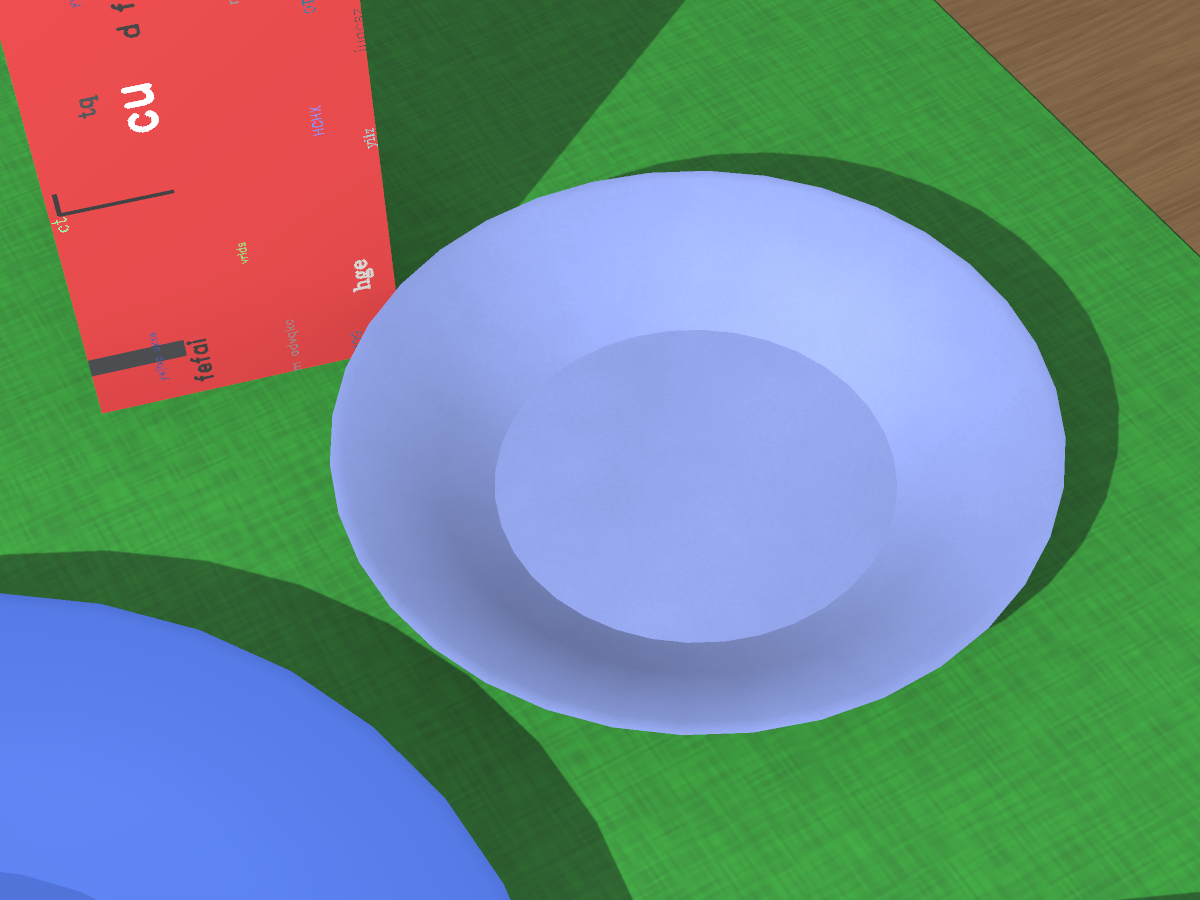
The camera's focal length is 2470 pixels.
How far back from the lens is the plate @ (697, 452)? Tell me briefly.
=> Relative to the camera, the plate @ (697, 452) sits at a depth of 56.0 cm.
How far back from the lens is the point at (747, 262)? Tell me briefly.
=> Relative to the camera, the point at (747, 262) sits at a depth of 58.6 cm.
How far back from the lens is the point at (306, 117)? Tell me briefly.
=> Relative to the camera, the point at (306, 117) sits at a depth of 52.5 cm.
